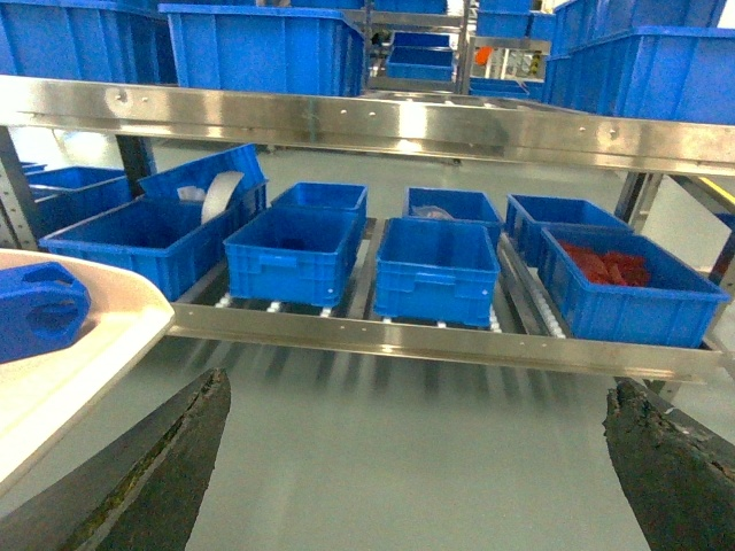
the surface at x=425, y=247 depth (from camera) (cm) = 157.2
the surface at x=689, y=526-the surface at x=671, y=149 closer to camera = surface at x=689, y=526
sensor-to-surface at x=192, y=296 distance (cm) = 128.1
